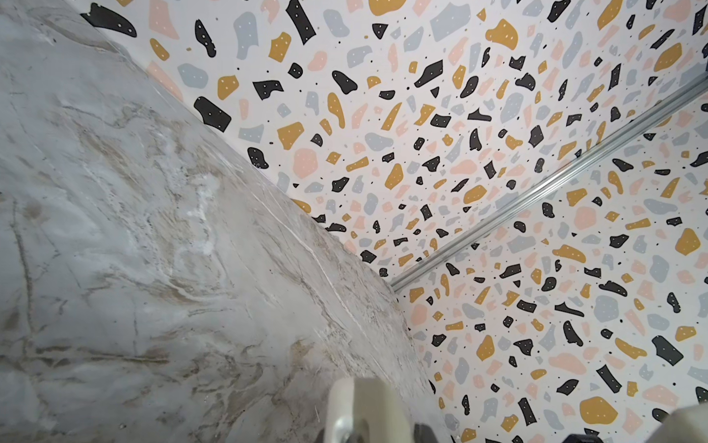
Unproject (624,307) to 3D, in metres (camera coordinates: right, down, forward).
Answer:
(0.618, 0.184, 0.706)

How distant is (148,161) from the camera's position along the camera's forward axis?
1.220ft

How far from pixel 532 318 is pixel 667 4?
0.66 m

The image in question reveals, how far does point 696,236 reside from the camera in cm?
70.4

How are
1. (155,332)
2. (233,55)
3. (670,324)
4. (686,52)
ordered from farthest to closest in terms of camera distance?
(686,52) > (670,324) > (233,55) > (155,332)

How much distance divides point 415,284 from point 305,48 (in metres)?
0.67

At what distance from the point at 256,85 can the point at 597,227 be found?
33.05 inches

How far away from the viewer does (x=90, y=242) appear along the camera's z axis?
259 mm

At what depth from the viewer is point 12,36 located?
320 millimetres

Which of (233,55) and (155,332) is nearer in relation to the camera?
(155,332)

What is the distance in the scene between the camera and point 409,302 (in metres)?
0.98

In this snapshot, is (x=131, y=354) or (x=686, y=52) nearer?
(x=131, y=354)

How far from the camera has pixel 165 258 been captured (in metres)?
0.31

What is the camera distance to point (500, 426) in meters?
0.71

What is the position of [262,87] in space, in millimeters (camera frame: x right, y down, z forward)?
(-146, -198, 570)

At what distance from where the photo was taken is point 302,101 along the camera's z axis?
0.60 meters

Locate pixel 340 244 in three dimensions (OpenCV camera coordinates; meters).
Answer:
(-0.030, 0.054, 0.771)

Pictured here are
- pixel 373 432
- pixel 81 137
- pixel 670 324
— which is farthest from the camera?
pixel 670 324

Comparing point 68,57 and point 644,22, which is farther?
point 644,22

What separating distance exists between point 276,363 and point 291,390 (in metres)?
0.03

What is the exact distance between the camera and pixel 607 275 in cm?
75.3

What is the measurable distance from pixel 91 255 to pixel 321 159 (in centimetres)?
46.6

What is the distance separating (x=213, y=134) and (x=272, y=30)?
16.9 cm
